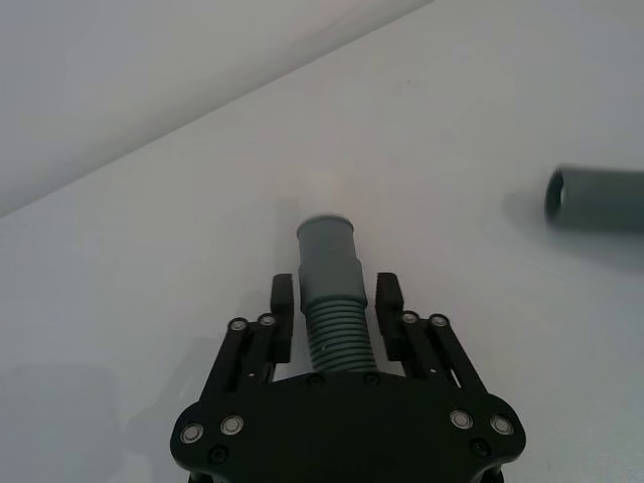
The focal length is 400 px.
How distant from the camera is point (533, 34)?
10.55 inches

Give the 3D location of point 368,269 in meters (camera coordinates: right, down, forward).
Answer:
(0.020, 0.011, 0.166)

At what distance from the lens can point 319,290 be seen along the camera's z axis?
0.142 metres

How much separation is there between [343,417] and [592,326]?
115mm

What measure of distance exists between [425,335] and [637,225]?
0.343 feet

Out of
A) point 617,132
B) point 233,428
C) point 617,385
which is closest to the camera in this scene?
point 233,428

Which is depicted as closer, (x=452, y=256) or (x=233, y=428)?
(x=233, y=428)

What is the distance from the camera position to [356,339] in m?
0.134

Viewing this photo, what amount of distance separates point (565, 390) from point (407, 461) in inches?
3.37

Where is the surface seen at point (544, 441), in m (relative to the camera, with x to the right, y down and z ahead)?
(0.074, 0.065, 0.129)

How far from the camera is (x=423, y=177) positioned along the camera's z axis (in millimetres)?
190

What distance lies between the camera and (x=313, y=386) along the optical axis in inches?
3.97

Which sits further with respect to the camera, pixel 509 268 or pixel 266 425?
pixel 509 268

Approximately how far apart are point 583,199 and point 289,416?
5.52 inches

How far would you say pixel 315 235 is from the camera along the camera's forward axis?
0.504 feet

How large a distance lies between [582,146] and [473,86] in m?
0.068

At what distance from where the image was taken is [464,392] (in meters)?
0.099

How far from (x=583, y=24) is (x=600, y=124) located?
10.9 centimetres

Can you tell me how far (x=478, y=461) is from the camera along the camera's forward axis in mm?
84

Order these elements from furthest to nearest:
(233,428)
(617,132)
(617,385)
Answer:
1. (617,132)
2. (617,385)
3. (233,428)

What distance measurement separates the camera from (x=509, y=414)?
0.094 m

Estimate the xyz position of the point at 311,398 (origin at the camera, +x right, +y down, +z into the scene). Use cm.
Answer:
(-0.2, 3.8, 9.7)

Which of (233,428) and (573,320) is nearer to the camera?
(233,428)
